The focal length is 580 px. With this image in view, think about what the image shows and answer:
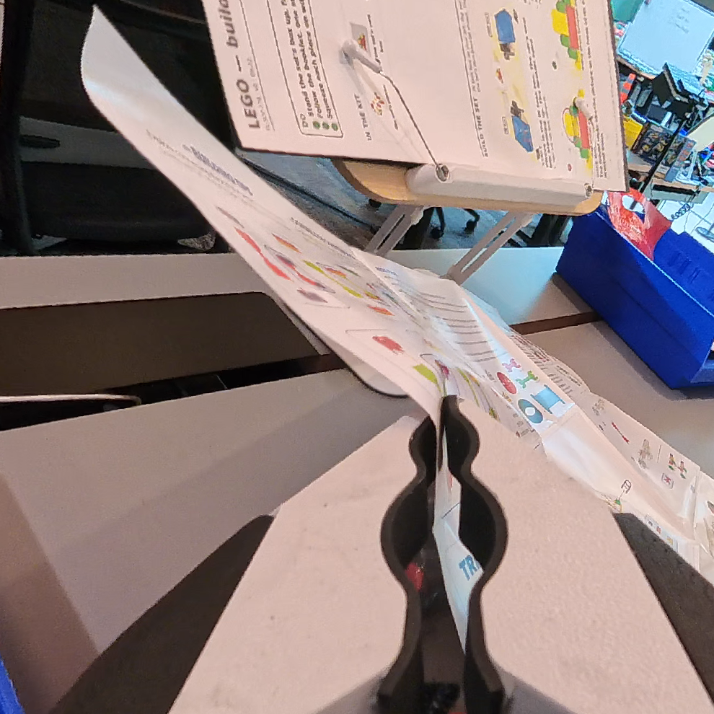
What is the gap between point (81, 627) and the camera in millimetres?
290

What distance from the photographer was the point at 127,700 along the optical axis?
65mm

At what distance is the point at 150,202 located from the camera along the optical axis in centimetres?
156.5

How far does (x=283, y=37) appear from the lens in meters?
0.391

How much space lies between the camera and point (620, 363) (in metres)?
0.687

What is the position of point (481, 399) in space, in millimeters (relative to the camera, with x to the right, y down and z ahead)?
(41, 15, 178)

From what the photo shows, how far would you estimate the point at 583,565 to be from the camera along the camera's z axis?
0.250ft

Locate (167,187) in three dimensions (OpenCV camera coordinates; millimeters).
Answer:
(-416, -365, 1570)

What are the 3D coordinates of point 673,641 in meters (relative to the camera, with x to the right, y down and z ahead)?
(0.040, 0.036, 0.062)

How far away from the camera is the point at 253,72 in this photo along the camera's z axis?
1.232ft

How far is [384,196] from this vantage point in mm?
425

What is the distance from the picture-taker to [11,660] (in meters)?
0.272
